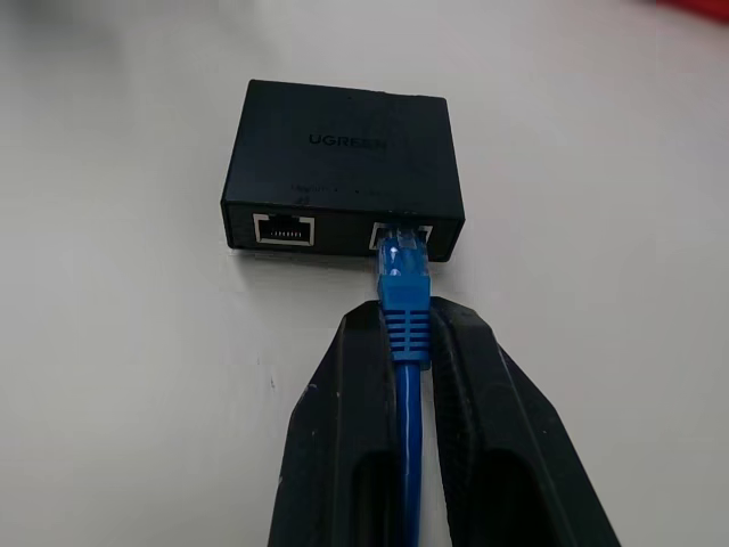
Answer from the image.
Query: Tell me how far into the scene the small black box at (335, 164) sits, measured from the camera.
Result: 10.8 cm.
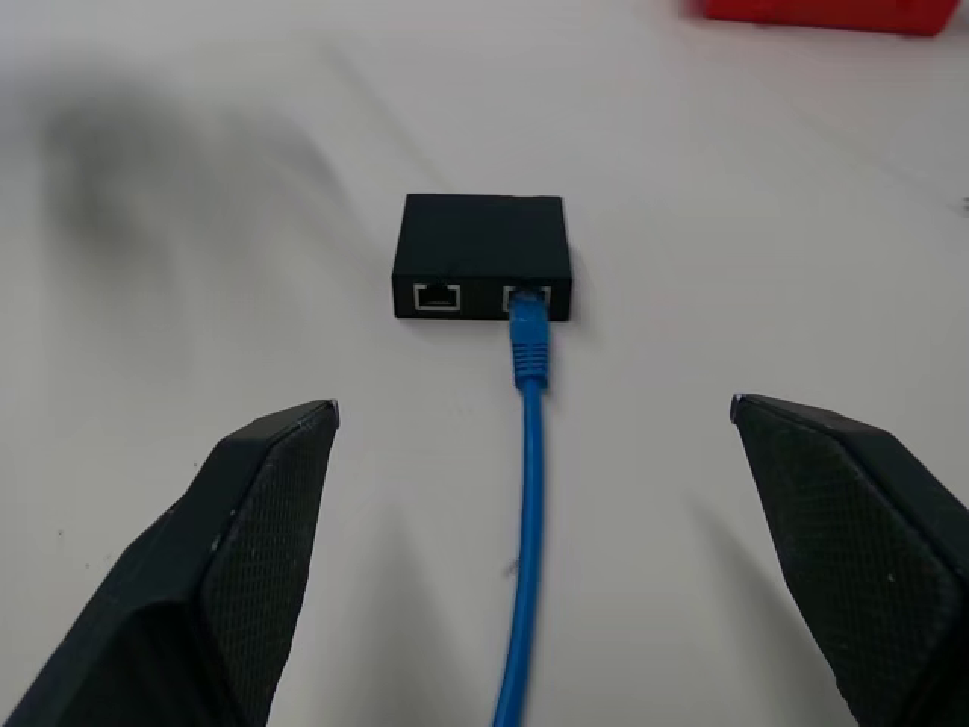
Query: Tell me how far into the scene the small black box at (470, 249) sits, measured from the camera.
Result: 18.9 cm.
